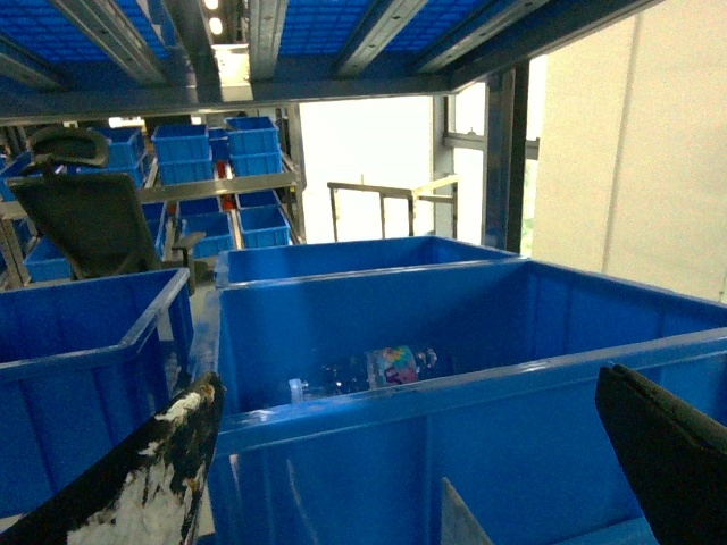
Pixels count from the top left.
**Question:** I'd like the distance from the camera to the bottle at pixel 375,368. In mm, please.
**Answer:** 596 mm.

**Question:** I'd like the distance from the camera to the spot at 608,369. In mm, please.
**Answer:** 99 mm.

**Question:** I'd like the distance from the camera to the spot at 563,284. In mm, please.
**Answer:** 632 mm.

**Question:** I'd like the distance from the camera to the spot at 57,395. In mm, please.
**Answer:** 458 mm.

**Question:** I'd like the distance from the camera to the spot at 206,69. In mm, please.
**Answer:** 727 mm.

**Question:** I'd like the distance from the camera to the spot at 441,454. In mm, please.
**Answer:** 296 mm.

